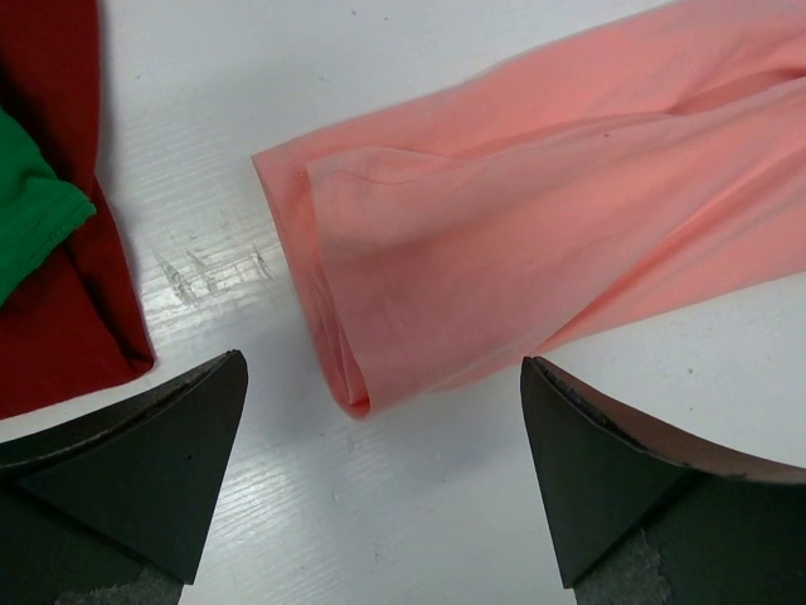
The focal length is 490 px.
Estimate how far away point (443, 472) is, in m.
0.258
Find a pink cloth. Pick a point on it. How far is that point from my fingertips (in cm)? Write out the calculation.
Where the fingertips would meet: at (381, 364), depth ≈ 14.9 cm
Pink cloth: at (611, 182), depth ≈ 25.2 cm
Forward = object depth − fingertip depth = 25.2 − 14.9 = 10.3 cm
Right of the fingertips ≈ 11.4 cm
Down from the fingertips ≈ -8.1 cm
Distance = √(forward² + right² + down²) = √(10.3² + 11.4² + (-8.1)²) = 17.4 cm
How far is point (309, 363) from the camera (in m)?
0.241
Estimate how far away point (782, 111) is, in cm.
26.3
